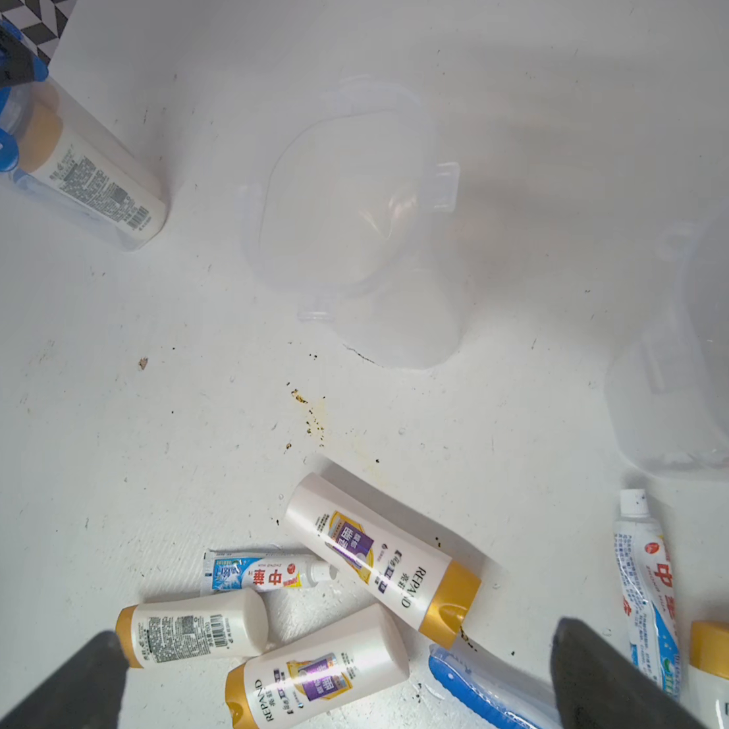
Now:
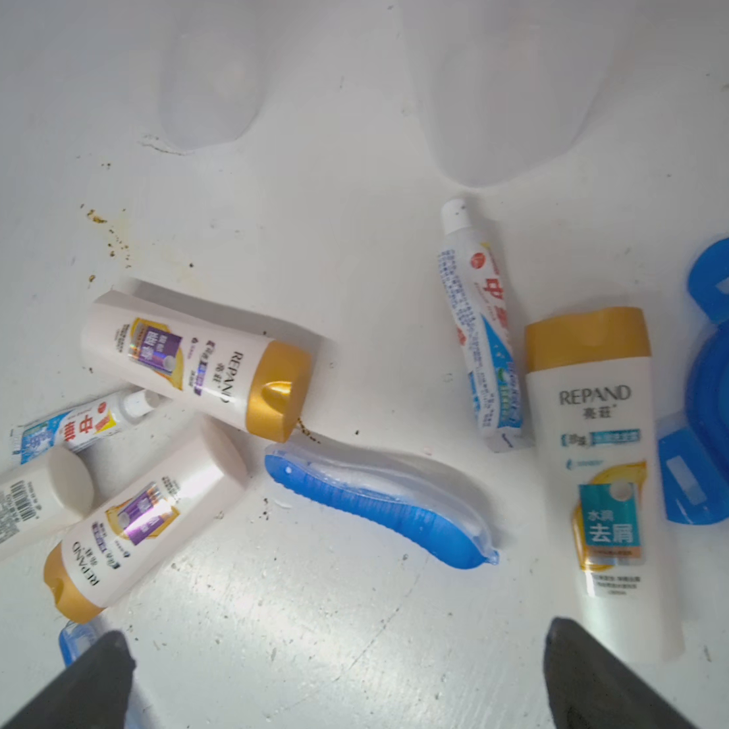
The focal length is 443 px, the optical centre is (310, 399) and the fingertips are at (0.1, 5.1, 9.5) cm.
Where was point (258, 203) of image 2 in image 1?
[445, 426]
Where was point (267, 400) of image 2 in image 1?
[443, 617]
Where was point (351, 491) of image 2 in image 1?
[508, 715]
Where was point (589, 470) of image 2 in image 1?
out of view
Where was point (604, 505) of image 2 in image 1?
out of view
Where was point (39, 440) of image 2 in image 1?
[229, 572]
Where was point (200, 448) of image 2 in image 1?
[376, 635]
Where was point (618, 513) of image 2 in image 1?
out of view
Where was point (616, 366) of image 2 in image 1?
out of view
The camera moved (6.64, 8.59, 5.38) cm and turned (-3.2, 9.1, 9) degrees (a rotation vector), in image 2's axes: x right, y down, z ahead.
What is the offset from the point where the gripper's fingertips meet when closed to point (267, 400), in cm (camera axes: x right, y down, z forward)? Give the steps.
In image 1: (443, 617)
Lens distortion: small, but non-square pixels can throw off triangulation
Estimated depth ≈ 19.7 cm
Right of the camera = (x - centre x) × depth / focal length = (267 - 310) × 19.7 / 443 = -1.9 cm
Down from the camera = (y - centre y) × depth / focal length = (400 - 399) × 19.7 / 443 = 0.0 cm
From the fingertips = (right, down, depth) - fingertips = (-1.9, 0.0, 19.7) - (0.1, 5.1, 9.5) = (-2.0, -5.1, 10.2) cm
Between the fingers? no
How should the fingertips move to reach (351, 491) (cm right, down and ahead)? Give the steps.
In image 1: (508, 715)
Lens distortion: small, but non-square pixels can throw off triangulation
Estimated depth ≈ 19.0 cm
Right of the camera ≈ 1.8 cm
Down from the camera ≈ 3.7 cm
From the fingertips = (right, down, depth) - fingertips = (1.8, 3.7, 19.0) - (0.1, 5.1, 9.5) = (1.7, -1.4, 9.5) cm
Between the fingers? no
